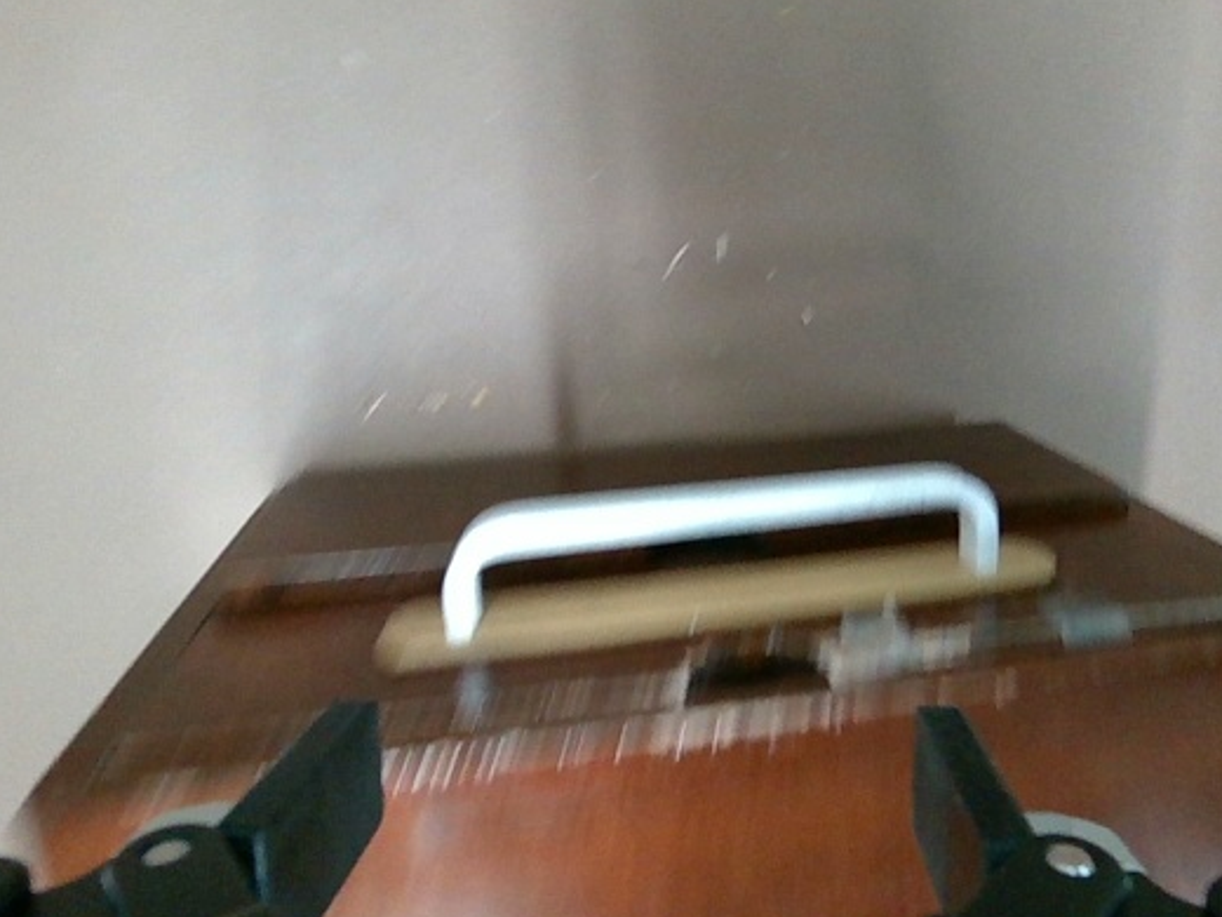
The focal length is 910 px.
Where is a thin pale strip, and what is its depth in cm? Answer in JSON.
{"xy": [687, 600], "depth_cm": 26.1}
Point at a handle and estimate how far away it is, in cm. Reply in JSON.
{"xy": [614, 518], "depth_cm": 25.0}
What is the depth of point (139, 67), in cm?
34.5
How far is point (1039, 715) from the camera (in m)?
0.233
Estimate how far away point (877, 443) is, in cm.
41.3
